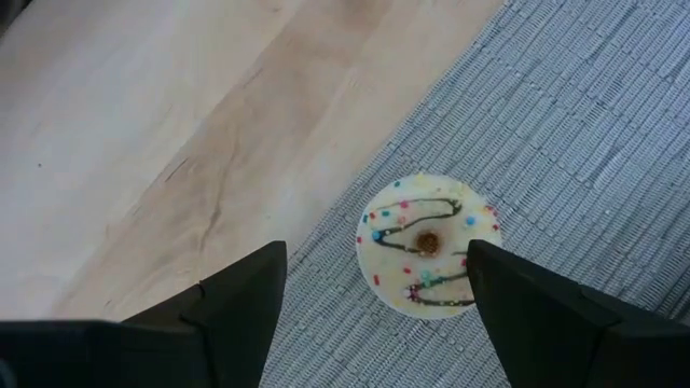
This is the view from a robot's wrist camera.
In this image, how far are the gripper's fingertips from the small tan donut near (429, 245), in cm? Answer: 1.8
